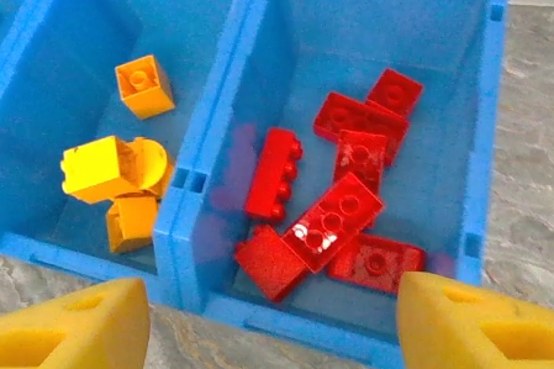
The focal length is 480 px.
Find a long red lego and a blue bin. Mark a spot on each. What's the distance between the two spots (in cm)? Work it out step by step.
Long red lego: at (275, 170), depth: about 33.8 cm
Blue bin: at (21, 10), depth: about 33.5 cm
Difference across the image: about 21.0 cm
Depth difference = 33.8 - 33.5 = 0.3 cm
Total distance = sqrt(difference across the image^2 + depth difference^2) = sqrt(21.0^2 + 0.3^2) = 21.0 cm
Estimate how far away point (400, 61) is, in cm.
38.7
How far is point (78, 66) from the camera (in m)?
0.369
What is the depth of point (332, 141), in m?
0.367
